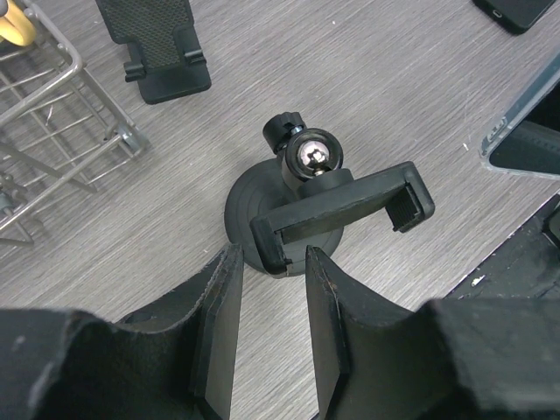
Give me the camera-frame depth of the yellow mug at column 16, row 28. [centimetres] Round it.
I'd estimate 27 centimetres.
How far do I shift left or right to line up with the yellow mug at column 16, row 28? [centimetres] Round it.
Approximately 21 centimetres left.
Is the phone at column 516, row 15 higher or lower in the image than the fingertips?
In the image, the phone at column 516, row 15 appears higher than the fingertips.
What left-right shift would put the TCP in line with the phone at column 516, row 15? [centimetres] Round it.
27 centimetres right, roughly.
